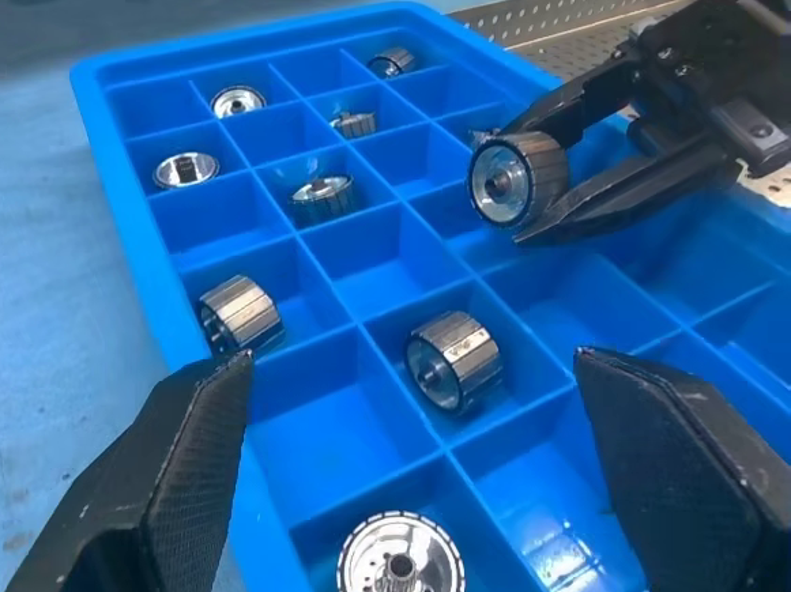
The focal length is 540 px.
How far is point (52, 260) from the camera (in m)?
0.279
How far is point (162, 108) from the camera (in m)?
0.314
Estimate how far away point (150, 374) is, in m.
0.227
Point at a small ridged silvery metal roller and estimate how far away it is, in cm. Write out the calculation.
Location: (454, 355)
Endpoints: (420, 327), (484, 391)
Size in the image = √((484 − 420)² + (391 − 327)²) = 91 px
Actual size ≈ 3.4 cm
Distance = focal length × actual size / size in the image = 540 × 3.4 / 91 = 20.2 cm
